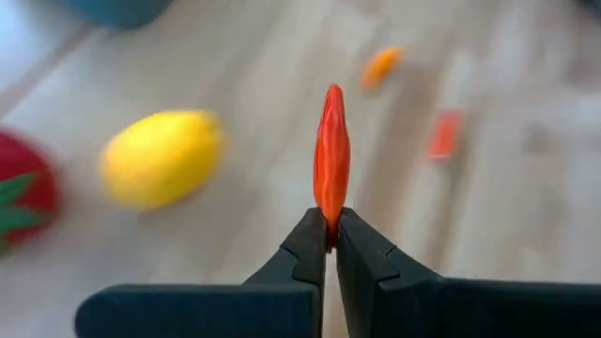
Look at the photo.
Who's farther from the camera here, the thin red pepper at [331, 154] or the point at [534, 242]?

The point at [534, 242]

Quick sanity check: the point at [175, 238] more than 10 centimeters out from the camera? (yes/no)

Yes

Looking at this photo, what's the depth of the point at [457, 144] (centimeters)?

27.4 centimeters

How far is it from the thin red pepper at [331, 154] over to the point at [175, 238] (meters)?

0.131 meters

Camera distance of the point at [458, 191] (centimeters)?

25.9 centimeters

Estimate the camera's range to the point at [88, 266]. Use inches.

6.8 inches

